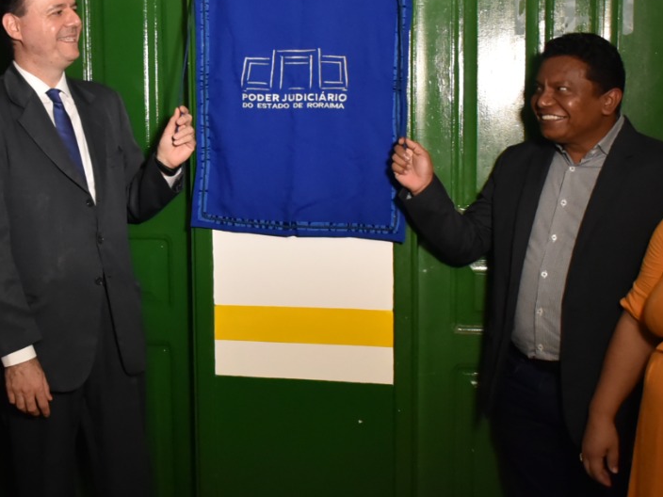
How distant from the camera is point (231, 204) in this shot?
8.10ft

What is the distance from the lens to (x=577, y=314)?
2.12 m

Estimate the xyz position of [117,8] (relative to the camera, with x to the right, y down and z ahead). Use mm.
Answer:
(-750, -841, 2524)

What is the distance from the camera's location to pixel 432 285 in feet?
8.42

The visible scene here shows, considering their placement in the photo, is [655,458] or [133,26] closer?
[655,458]

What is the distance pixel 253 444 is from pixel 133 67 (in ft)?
4.51

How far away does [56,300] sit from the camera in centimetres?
212

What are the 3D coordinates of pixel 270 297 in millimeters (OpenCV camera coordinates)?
(-206, 165, 2509)

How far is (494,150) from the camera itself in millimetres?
2508

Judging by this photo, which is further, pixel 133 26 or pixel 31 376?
pixel 133 26

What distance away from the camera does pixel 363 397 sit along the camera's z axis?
2529 millimetres

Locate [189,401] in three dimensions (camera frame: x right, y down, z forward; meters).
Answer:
(-0.51, 0.55, 2.70)

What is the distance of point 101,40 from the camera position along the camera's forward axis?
8.34 ft

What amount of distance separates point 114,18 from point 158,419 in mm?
1449

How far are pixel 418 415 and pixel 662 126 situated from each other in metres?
1.21

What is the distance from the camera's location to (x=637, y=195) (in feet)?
6.89

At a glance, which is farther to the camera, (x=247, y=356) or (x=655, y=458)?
(x=247, y=356)

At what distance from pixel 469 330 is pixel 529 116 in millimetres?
732

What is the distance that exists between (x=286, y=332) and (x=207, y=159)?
637mm

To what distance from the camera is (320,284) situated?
250 cm

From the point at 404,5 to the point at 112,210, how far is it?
1.11 m
